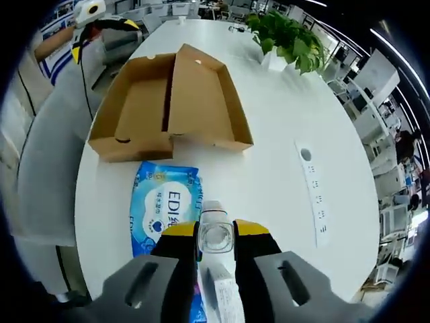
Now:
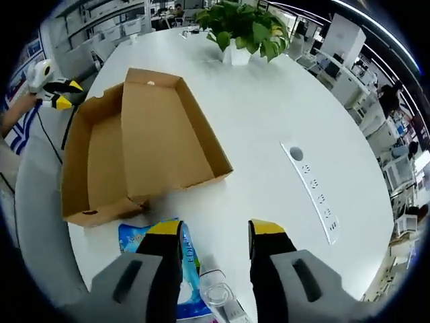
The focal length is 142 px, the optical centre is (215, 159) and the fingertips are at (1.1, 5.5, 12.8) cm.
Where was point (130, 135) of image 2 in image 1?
[177, 91]
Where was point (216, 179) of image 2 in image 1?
[238, 145]
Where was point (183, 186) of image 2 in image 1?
[212, 137]
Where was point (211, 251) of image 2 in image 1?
[217, 199]
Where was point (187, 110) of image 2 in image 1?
[224, 91]
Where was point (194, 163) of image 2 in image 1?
[222, 129]
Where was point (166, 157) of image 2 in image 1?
[203, 116]
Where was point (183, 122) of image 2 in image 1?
[219, 99]
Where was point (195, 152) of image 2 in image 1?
[224, 121]
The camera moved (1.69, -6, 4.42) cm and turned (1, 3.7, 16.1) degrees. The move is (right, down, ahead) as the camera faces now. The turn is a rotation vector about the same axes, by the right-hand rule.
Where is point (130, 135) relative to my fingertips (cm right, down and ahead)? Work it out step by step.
Match in image 1: (177, 91)
Lens distortion: too large to triangulate
Estimated depth: about 19.6 cm
Right of the camera: about -13.8 cm
Down from the camera: about -3.8 cm
From the fingertips = (right, down, depth) - fingertips = (-13.8, -3.8, 19.6) - (1.1, 5.5, 12.8) = (-14.9, -9.3, 6.8) cm
Would the fingertips close on that exact spot? no
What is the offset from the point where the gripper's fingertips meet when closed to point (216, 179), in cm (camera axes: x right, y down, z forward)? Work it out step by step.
Match in image 1: (238, 145)
Lens distortion: small
Corrected for the turn = (238, 145) rotated by (-1, -3.7, -16.1) degrees = (224, 143)
Parallax in y = 143 - 179 = -36 px
Pixels from centre = 143 - 159 = -16 px
Depth = (focal length * move down - pixels from centre * move ahead) / parallax = (142 * (-6) - (-16) * 4.42) / (-36) = (-852 - (-70.72)) / (-36) = -781.28 / (-36) = 21.7 cm
Right of the camera = (x - centre x) * depth / focal length = (216 - 215) * 21.7 / 142 = 0.2 cm
Down from the camera = (y - centre y) * depth / focal length = (179 - 159) * 21.7 / 142 = 3.1 cm
From the fingertips = (right, down, depth) - fingertips = (0.2, 3.1, 21.7) - (1.1, 5.5, 12.8) = (-0.9, -2.4, 8.9) cm
Would the fingertips close on that exact spot? no
